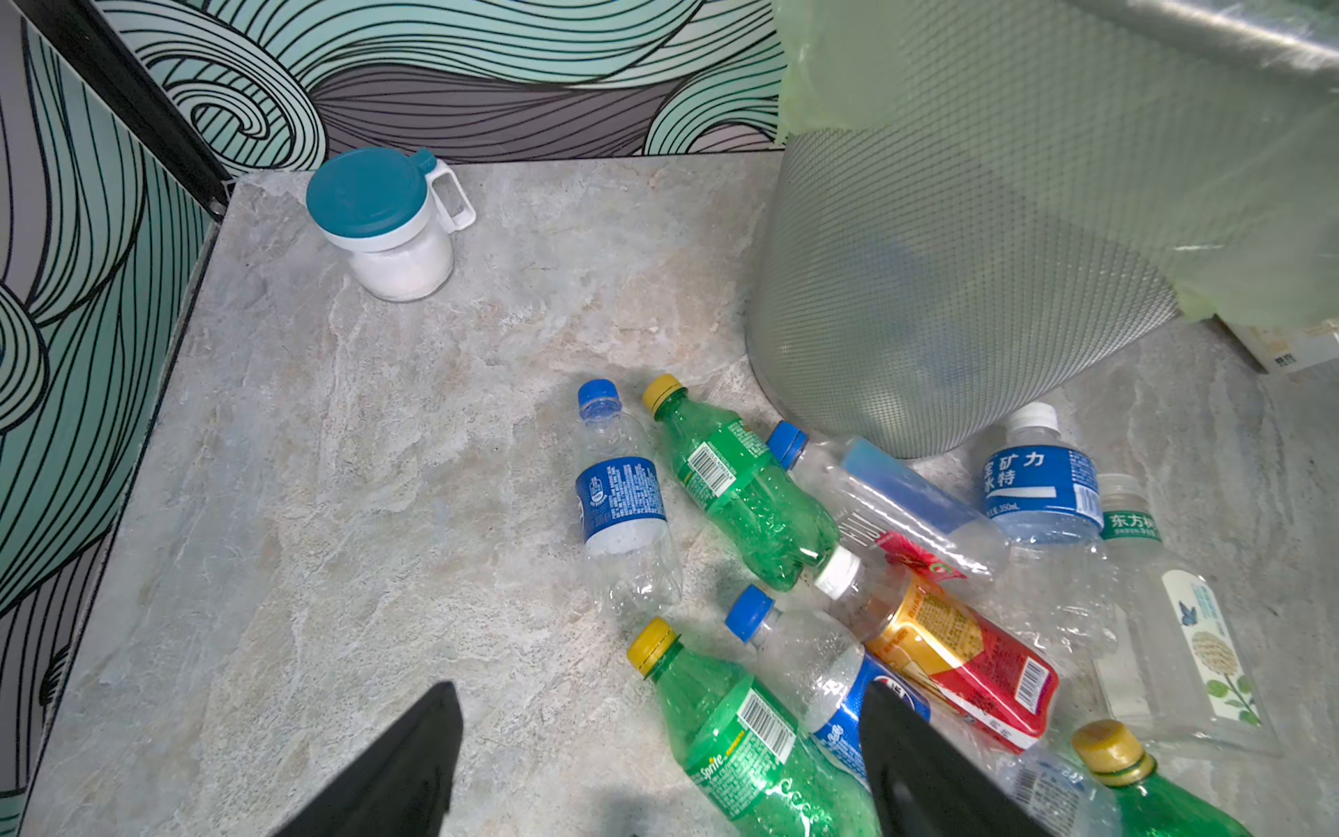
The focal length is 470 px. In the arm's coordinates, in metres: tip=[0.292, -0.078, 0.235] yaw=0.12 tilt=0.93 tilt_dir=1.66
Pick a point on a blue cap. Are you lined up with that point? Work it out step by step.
Blue cap: at (750, 608)
Going straight down, the gripper lands at: (641, 691)
Error right in the image ≈ 0.066 m
Error up in the image ≈ 0.041 m
Image right, in the arm's axes = (cos(yaw), sin(yaw)) = (cos(0.12), sin(0.12)) = (0.993, 0.120)
Image up, in the arm's axes = (-sin(yaw), cos(yaw)) = (-0.120, 0.993)
Move = error right * image right + error up * image up = 0.066 * (0.993, 0.120) + 0.041 * (-0.120, 0.993) = (0.061, 0.049) m
Target = tip + move = (0.292, -0.078) + (0.061, 0.049) = (0.353, -0.029) m
Distance to move = sqrt(0.061^2 + 0.049^2) = 0.078 m
Lined up (within 0.02 m)? 0.078 >= 0.02, so no
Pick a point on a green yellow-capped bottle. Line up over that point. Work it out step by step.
Green yellow-capped bottle: at (1160, 809)
Going straight down, the gripper lands at: (641, 691)
Error right in the image ≈ 0.282 m
Error up in the image ≈ -0.057 m
Image right, in the arm's axes = (cos(yaw), sin(yaw)) = (cos(0.12), sin(0.12)) = (0.993, 0.120)
Image up, in the arm's axes = (-sin(yaw), cos(yaw)) = (-0.120, 0.993)
Move = error right * image right + error up * image up = 0.282 * (0.993, 0.120) + (-0.057) * (-0.120, 0.993) = (0.287, -0.023) m
Target = tip + move = (0.292, -0.078) + (0.287, -0.023) = (0.579, -0.101) m
Distance to move = sqrt(0.287^2 + (-0.023)^2) = 0.288 m
Lined up before moving (within 0.02 m)? 0.288 >= 0.02, so no
